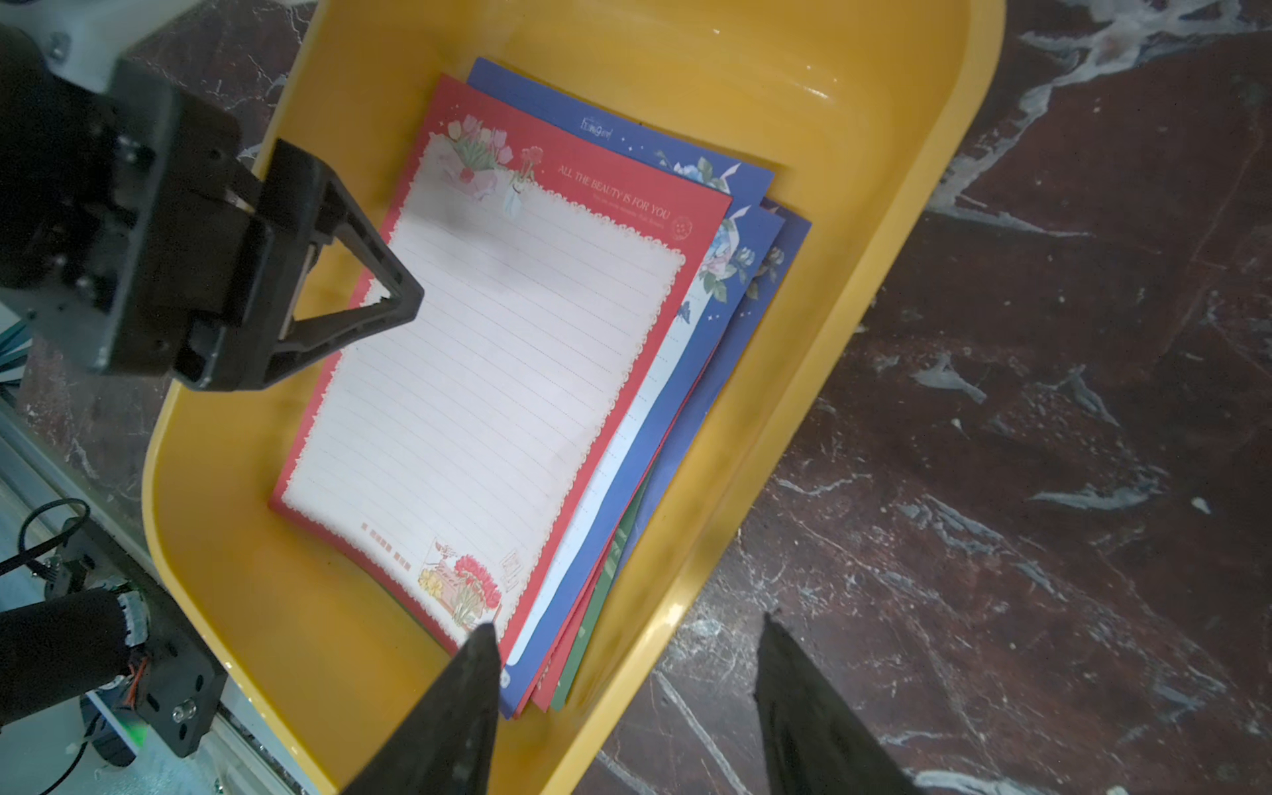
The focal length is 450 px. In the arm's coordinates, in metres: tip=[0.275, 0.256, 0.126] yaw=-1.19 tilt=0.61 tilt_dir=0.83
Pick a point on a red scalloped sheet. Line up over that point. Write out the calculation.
Red scalloped sheet: pixel (496, 372)
Where the gripper would land: (669, 580)
Offset right in the image: about -0.102 m
Offset up in the image: about 0.071 m
Image right, in the arm's axes = (cos(yaw), sin(yaw)) = (cos(-1.19), sin(-1.19)) = (0.372, -0.928)
Image up, in the arm's axes = (-sin(yaw), cos(yaw)) = (0.928, 0.372)
Move = offset right * image right + offset up * image up = -0.102 * (0.372, -0.928) + 0.071 * (0.928, 0.372) = (0.028, 0.121) m
New position = tip + move = (0.275, 0.256) + (0.028, 0.121) = (0.303, 0.377) m
Distance to move = sqrt(0.028^2 + 0.121^2) = 0.124 m
Lined up already (within 0.02 m)? 0.124 >= 0.02, so no
